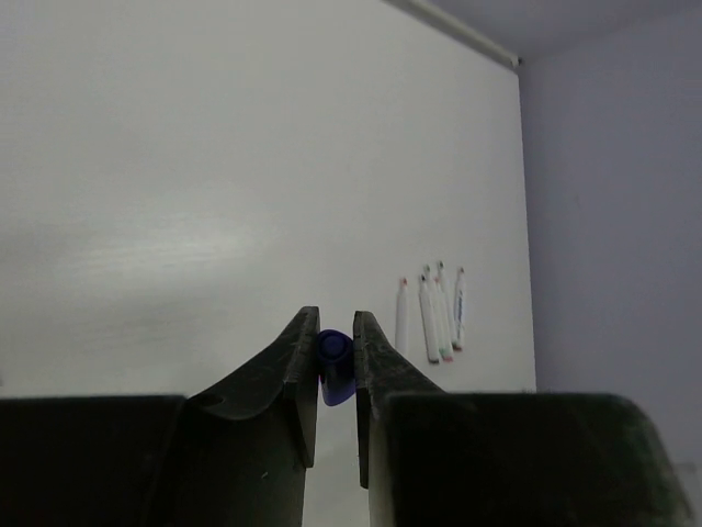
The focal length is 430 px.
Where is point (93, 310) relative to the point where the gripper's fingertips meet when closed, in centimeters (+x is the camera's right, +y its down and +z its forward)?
(-15.7, 0.9, 11.6)

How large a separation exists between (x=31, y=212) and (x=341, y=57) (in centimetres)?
31.1

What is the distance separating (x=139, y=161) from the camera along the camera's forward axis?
28.7 centimetres

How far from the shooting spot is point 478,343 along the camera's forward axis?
0.62 meters

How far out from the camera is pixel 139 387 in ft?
0.93

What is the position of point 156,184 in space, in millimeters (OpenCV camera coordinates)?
(-137, -59, 295)

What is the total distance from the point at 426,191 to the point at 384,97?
12.4cm

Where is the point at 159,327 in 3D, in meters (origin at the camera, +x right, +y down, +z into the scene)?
(-0.134, 0.040, 0.295)

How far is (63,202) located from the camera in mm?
254

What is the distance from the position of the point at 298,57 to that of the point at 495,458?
0.42 metres

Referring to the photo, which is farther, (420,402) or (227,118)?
(227,118)

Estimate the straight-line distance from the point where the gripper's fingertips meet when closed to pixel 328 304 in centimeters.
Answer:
26.3

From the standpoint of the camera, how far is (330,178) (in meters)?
0.41

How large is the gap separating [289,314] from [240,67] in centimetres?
20.8

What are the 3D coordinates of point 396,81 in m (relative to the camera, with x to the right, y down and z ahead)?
(0.049, -0.217, 0.494)

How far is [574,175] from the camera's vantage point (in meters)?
0.74

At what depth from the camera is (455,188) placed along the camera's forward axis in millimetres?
585

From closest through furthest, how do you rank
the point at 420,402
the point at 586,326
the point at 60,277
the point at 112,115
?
the point at 420,402
the point at 60,277
the point at 112,115
the point at 586,326

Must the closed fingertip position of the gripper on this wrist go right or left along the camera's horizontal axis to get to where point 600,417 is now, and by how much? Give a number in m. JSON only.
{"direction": "right", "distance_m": 0.025}

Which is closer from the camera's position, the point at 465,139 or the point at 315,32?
the point at 315,32

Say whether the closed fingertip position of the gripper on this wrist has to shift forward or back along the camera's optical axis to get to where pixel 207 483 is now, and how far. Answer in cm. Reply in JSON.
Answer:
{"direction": "back", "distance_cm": 10.4}

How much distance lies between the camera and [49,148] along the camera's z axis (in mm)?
250

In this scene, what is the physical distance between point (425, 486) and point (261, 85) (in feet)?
1.25

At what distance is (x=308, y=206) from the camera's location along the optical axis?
395mm

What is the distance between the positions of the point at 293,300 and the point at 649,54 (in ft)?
2.23

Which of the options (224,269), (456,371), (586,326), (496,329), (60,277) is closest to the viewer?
(60,277)
